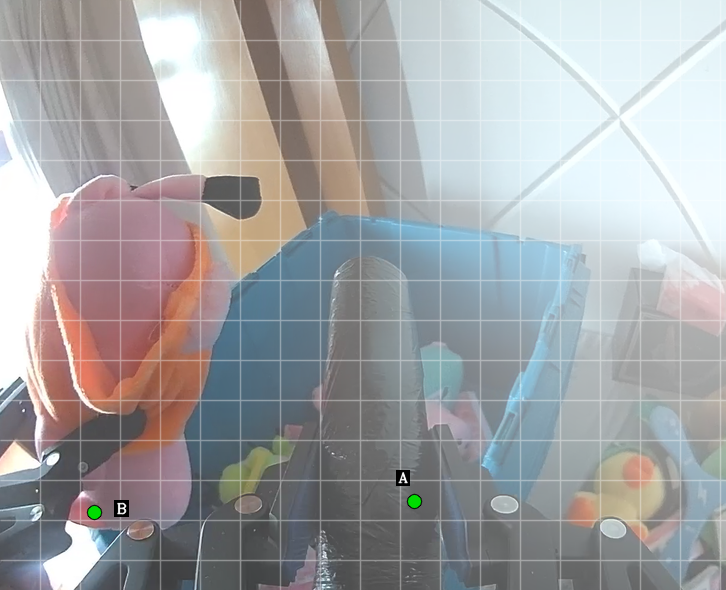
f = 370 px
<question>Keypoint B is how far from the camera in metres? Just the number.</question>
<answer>0.125</answer>
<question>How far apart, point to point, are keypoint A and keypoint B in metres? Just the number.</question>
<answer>0.166</answer>
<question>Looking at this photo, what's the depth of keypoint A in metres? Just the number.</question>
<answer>0.089</answer>
